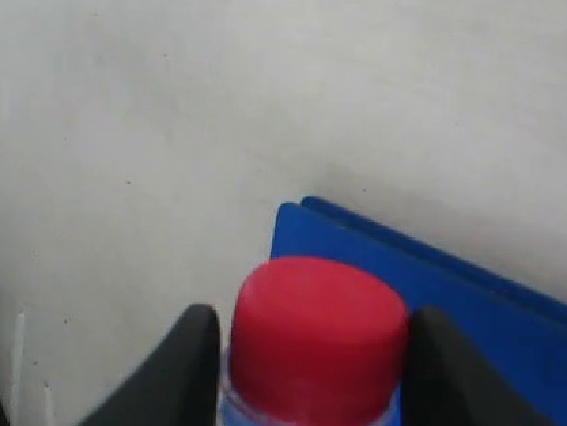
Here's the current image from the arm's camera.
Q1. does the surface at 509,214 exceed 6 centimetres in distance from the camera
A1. Yes.

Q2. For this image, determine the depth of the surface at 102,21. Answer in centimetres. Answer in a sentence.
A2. Relative to the camera, the surface at 102,21 sits at a depth of 36.3 centimetres.

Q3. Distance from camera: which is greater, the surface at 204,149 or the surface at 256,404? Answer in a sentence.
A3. Between the surface at 204,149 and the surface at 256,404, the object deeper in the scene is the surface at 204,149.

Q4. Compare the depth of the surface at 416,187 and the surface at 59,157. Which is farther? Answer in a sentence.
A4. In this photo, of the surface at 416,187 and the surface at 59,157, the more distant one is the surface at 59,157.

